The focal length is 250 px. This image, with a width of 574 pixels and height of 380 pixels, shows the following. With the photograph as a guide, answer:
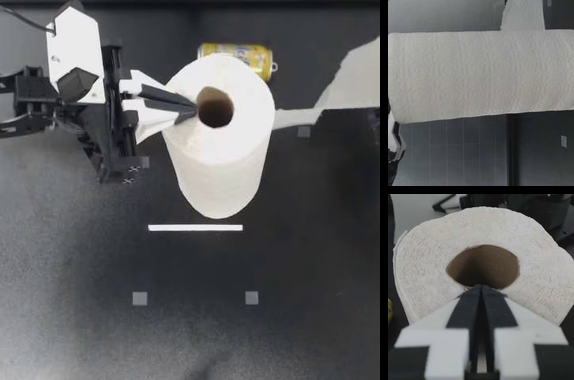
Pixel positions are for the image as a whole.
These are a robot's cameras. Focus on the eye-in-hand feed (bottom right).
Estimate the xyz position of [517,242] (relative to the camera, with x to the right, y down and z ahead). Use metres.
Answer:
(0.021, -0.025, 0.138)

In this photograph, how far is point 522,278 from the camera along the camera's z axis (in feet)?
0.421

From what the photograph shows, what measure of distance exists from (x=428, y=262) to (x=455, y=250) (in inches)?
0.64

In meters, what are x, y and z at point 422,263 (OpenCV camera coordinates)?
(-0.030, -0.012, 0.127)

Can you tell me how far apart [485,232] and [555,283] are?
1.88 inches

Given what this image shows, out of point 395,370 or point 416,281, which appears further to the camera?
point 416,281

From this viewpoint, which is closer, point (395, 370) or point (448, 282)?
point (395, 370)

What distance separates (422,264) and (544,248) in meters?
0.066

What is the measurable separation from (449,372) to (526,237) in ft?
0.330

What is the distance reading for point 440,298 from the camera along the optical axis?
0.120 metres

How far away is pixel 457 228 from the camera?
0.457ft

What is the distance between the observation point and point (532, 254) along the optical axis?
135 millimetres

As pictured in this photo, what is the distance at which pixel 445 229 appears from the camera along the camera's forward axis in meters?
0.138

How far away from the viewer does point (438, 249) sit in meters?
0.132

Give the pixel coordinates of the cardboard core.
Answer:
(483, 268)

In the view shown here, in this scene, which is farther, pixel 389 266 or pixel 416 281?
pixel 389 266

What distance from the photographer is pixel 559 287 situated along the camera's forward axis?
12.6cm

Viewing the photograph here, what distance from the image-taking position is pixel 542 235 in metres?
0.140
